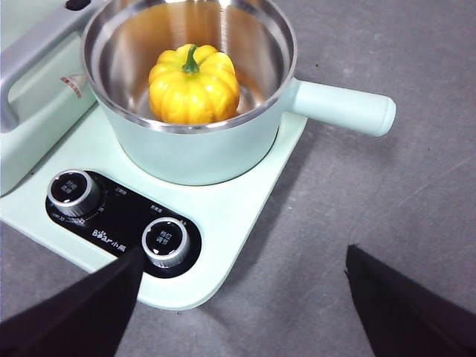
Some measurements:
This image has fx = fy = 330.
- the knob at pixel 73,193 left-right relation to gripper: Left
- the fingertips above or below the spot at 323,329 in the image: Above
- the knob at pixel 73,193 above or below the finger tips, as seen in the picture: Above
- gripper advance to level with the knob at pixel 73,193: 13.4 centimetres
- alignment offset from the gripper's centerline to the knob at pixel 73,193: Left: 13.2 centimetres; down: 3.3 centimetres
